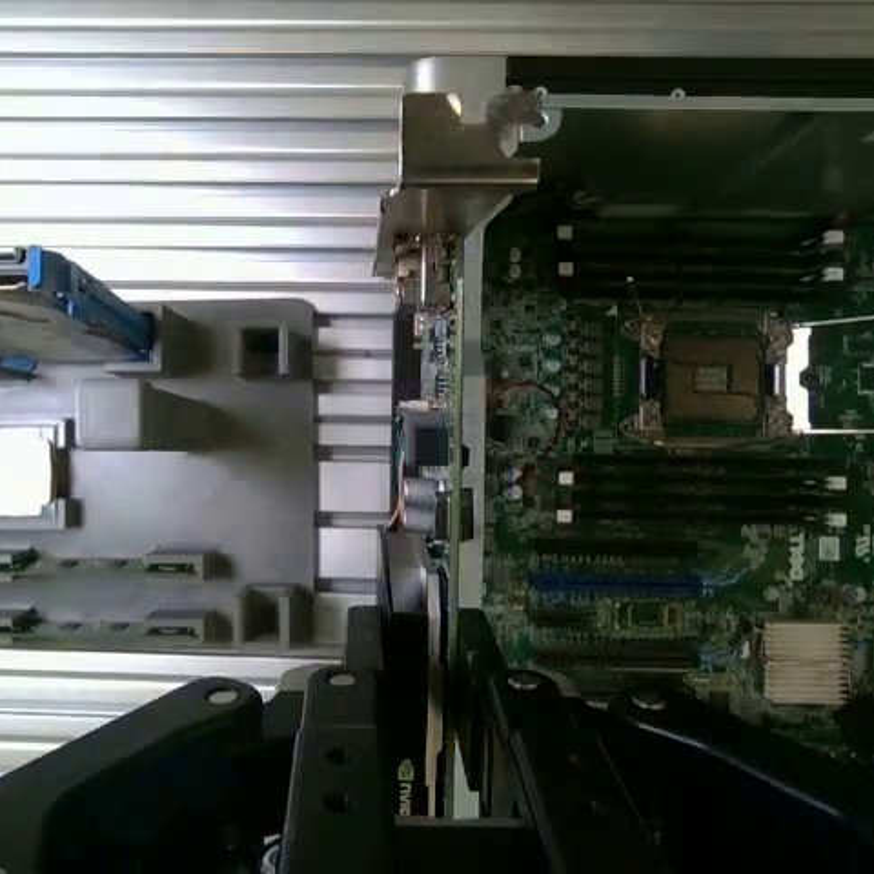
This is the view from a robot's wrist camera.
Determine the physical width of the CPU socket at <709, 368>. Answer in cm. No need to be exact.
The real-world width of the CPU socket at <709, 368> is close to 8 cm.
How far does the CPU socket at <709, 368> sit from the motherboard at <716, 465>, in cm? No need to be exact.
A string stretched from the motherboard at <716, 465> to the CPU socket at <709, 368> would measure 5 cm.
